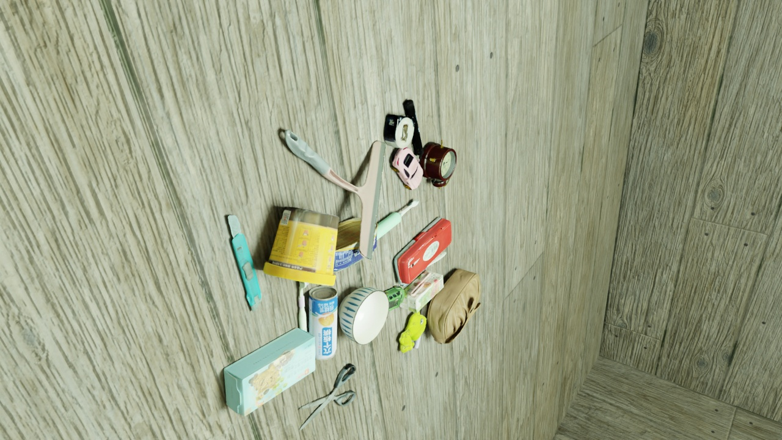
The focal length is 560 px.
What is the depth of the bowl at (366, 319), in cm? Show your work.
Edges: (363, 287), (363, 344)
Physical span: about 11.6 cm
Span in pixels = 344 - 287 = 57 px
Distance from the camera = focal length * physical span / span in pixels = 560 * 11.6 / 57 = 114.0 cm
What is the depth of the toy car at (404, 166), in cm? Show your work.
Edges: (395, 150), (419, 185)
Physical span: about 9.0 cm
Span in pixels = sqrt((419 - 395)^2 + (185 - 150)^2) = 42 px
Distance from the camera = focal length * physical span / span in pixels = 560 * 9.0 / 42 = 120.0 cm
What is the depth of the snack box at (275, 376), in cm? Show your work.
Edges: (225, 397), (315, 339)
Physical span: about 18.7 cm
Span in pixels = sqrt((315 - 225)^2 + (397 - 339)^2) = 107 px
Distance from the camera = focal length * physical span / span in pixels = 560 * 18.7 / 107 = 97.9 cm
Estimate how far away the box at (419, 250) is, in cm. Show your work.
Edges: (395, 276), (451, 226)
Physical span: about 17.8 cm
Span in pixels = sqrt((451 - 395)^2 + (276 - 226)^2) = 75 px
Distance from the camera = focal length * physical span / span in pixels = 560 * 17.8 / 75 = 132.9 cm
